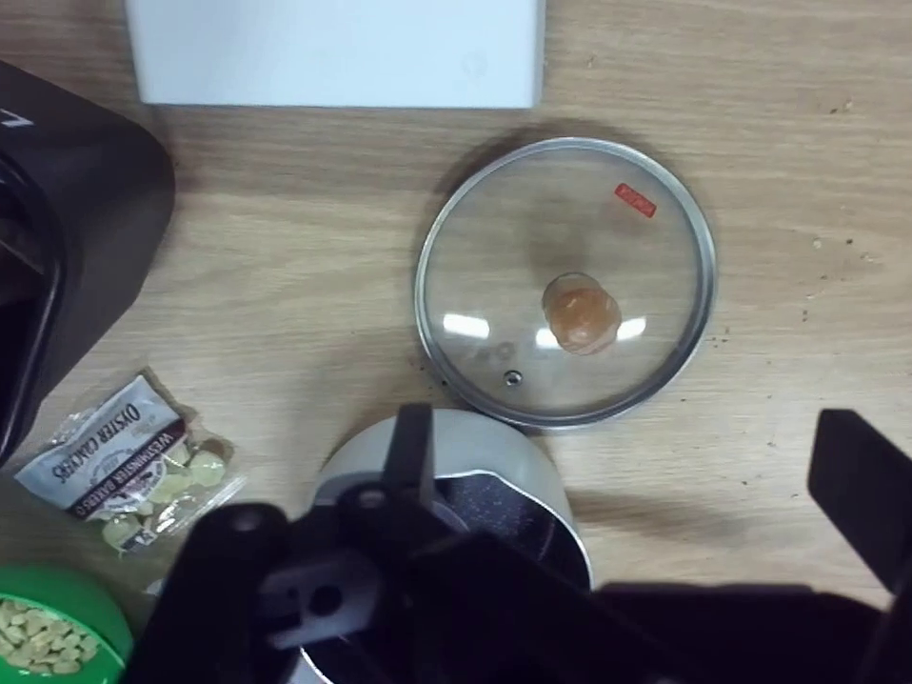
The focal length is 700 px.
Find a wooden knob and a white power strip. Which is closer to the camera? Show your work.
Wooden knob: at (580, 306), depth ~ 33.4 cm
White power strip: at (322, 53), depth ~ 29.2 cm
Comparison: 29.2 < 33.4
Closer: white power strip
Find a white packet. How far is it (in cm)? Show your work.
Location: (131, 470)
Edge pixels: (90, 520), (187, 420)
Apparent span = sqrt((187 - 90)**2 + (520 - 420)**2) = 139 px
True span ~ 8.2 cm
Depth = focal length * true span / apparent span = 700 * 8.2 / 139 = 41.3 cm
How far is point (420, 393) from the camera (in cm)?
41.4
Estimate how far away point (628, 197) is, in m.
0.362
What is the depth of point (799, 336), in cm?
42.9
